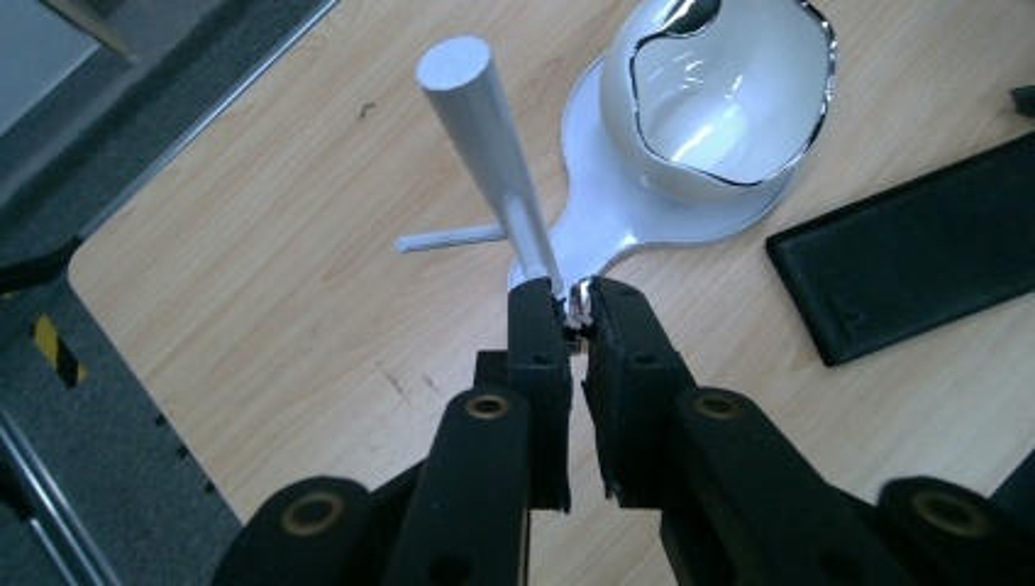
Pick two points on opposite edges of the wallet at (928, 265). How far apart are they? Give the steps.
True span ≈ 9.1 cm
Opposite edges: (898, 187), (950, 322)
Span in the image = √((950 − 898)² + (322 − 187)²) = 145 px
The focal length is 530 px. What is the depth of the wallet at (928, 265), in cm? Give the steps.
Distance from the camera = focal length × true span / span in the image = 530 × 9.1 / 145 = 33.3 cm
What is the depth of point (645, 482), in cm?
8.2
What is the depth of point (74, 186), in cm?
114.9
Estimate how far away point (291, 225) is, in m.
0.416
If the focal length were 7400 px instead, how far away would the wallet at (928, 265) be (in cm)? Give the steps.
Distance from the camera = focal length × true span / span in the image = 7400 × 9.1 / 145 = 464.4 cm
